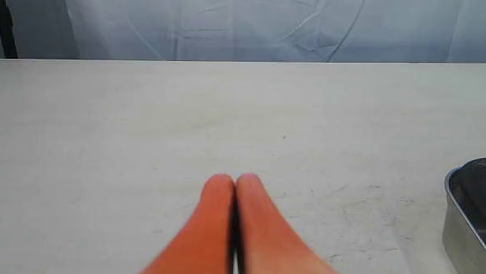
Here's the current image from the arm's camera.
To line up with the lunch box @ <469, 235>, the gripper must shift right.
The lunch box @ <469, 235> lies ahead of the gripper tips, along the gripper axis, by 5.5 in.
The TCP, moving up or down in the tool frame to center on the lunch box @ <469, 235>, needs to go 4.9 in down.
